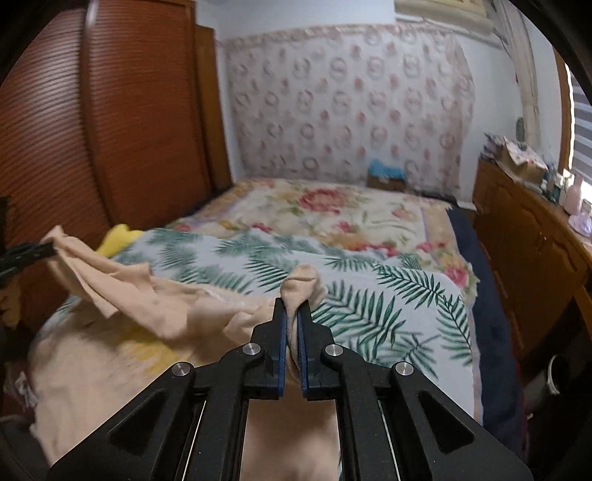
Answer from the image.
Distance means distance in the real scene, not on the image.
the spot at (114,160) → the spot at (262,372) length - 1.08 m.
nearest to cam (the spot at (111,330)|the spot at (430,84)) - The spot at (111,330).
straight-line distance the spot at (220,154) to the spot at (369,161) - 1.39 m.
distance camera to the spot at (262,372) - 0.07 m.
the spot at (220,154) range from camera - 2.03 m.
